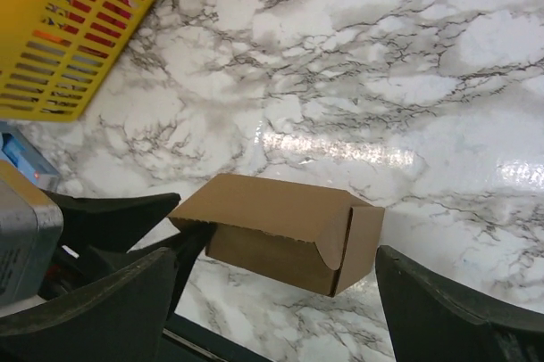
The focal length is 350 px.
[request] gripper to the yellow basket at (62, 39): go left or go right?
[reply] Left, judging by the image.
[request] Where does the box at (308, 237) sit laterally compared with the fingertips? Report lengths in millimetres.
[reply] About 17 millimetres to the right.
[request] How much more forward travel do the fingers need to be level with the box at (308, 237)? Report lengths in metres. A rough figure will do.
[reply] 0.03 metres more.
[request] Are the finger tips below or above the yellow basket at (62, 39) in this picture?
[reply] The finger tips appear below the yellow basket at (62, 39) in the picture.
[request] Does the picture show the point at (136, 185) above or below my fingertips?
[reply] The point at (136, 185) appears above the fingertips in the picture.
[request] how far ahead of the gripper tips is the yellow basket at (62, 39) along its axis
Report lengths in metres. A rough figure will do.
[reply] Approx. 0.32 metres.
